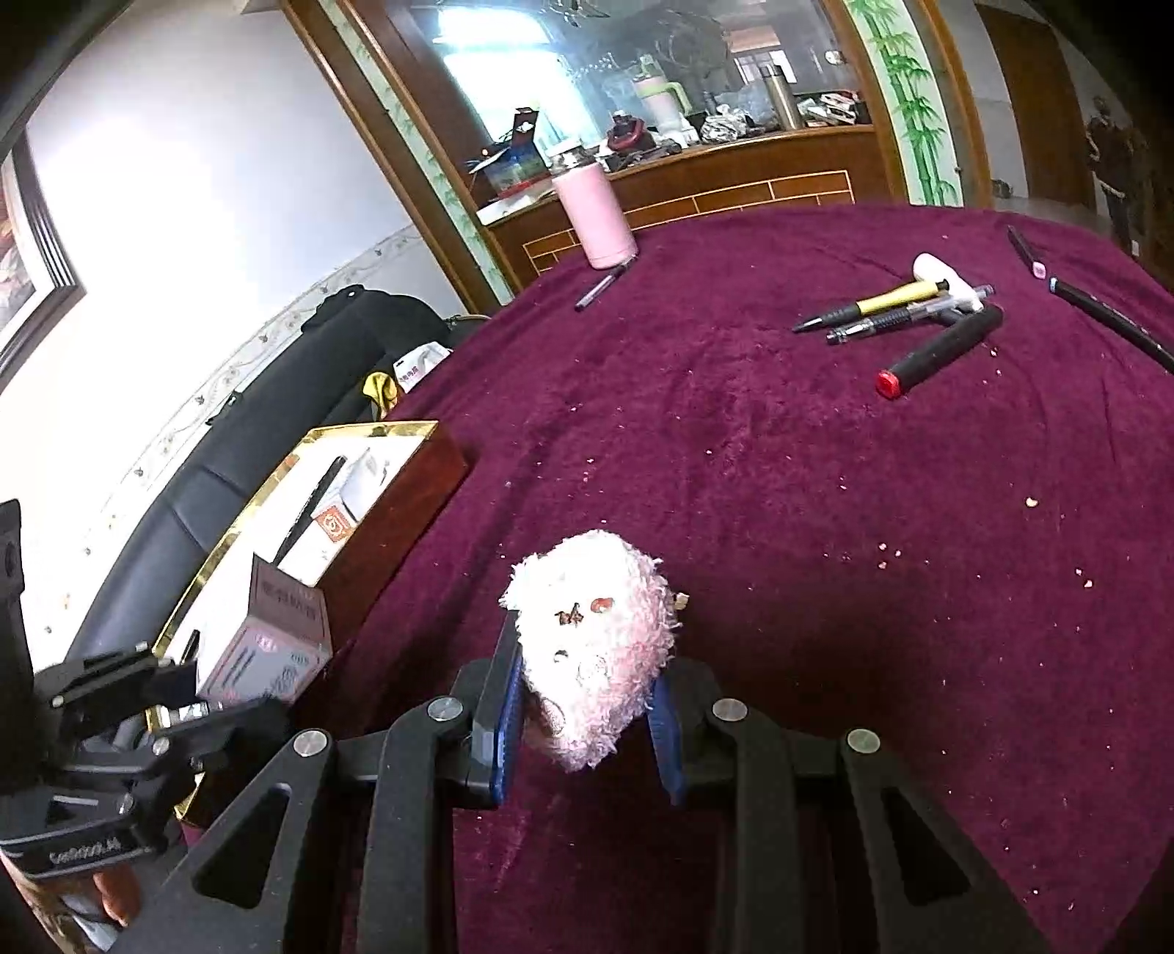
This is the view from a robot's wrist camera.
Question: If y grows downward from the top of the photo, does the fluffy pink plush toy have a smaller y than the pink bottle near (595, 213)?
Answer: no

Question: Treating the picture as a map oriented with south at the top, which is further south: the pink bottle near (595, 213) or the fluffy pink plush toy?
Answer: the pink bottle

